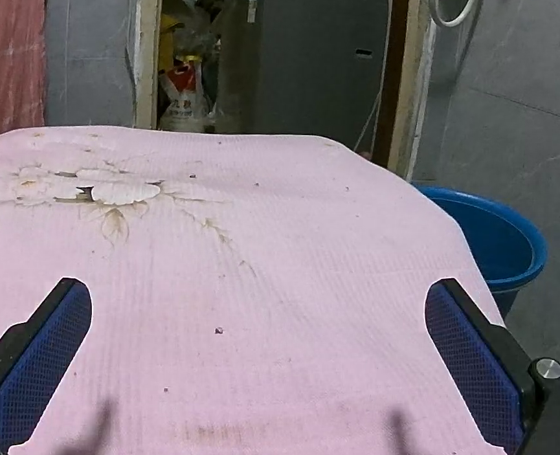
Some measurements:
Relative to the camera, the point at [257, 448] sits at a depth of 12 cm.
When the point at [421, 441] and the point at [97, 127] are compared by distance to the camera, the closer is the point at [421, 441].
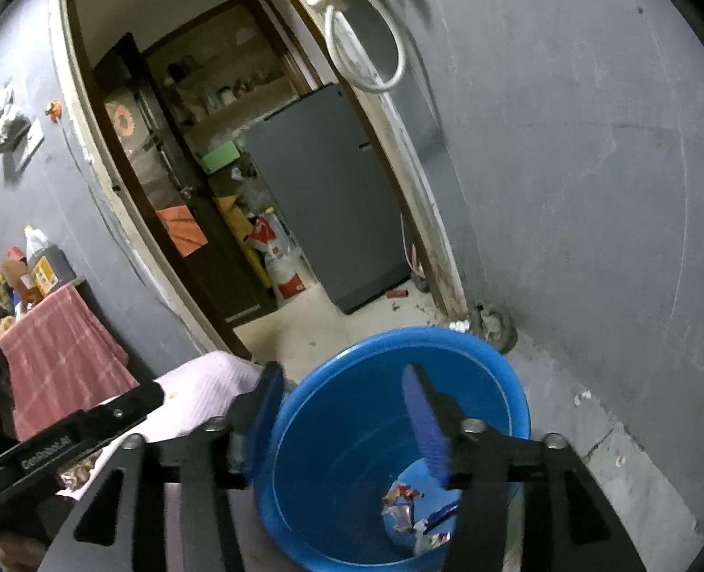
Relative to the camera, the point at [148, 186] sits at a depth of 125 cm.
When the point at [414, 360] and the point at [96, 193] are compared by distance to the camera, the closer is the point at [414, 360].
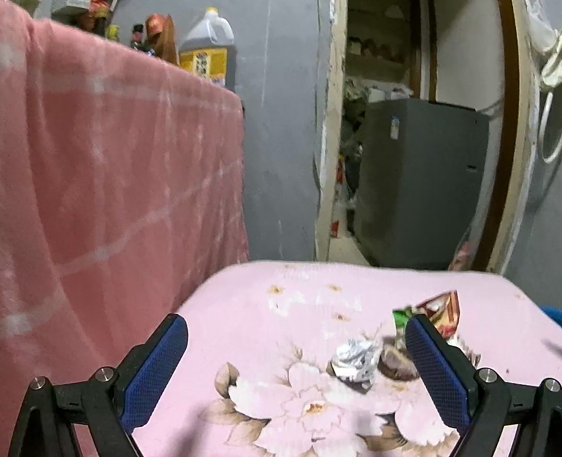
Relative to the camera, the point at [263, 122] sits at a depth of 65 cm.
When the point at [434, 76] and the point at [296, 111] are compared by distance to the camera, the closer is the point at [296, 111].
